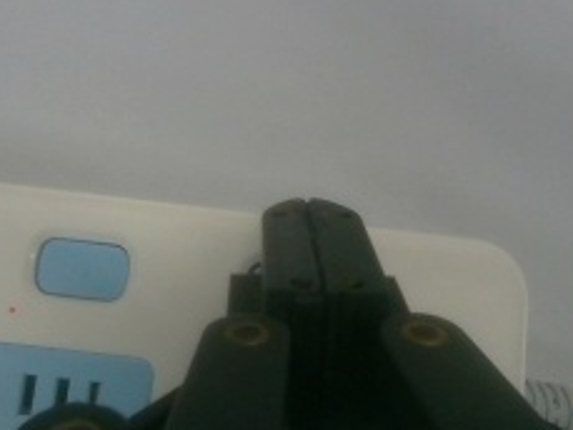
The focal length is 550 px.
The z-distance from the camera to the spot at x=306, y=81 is 150 mm.
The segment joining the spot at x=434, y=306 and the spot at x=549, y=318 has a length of 53 mm.
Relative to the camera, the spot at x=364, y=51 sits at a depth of 153 mm.
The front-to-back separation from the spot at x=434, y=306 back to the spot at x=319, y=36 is 37 mm.
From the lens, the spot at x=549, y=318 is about 149 mm away.
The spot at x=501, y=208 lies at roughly 152 mm from the camera.
